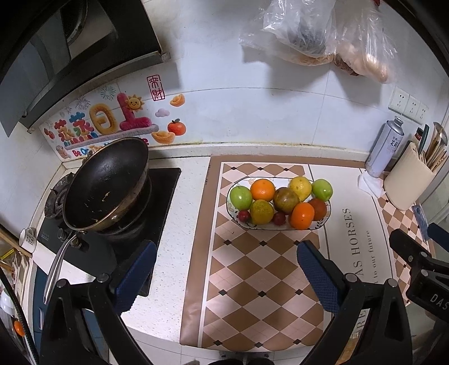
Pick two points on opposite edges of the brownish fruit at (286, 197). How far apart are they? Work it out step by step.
Real size ≈ 6.0 cm
Opposite edges: (277, 210), (292, 189)
Apparent size = √((292 − 277)² + (210 − 189)²) = 26 px
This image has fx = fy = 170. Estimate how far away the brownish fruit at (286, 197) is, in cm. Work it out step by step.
Depth = focal length × real size ÷ apparent size = 170 × 6.0 ÷ 26 = 39.2 cm
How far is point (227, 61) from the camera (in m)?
0.335
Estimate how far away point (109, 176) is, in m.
0.466
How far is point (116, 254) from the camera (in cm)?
37.9
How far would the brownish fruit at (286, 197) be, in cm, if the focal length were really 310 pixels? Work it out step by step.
Depth = focal length × real size ÷ apparent size = 310 × 6.0 ÷ 26 = 71.5 cm
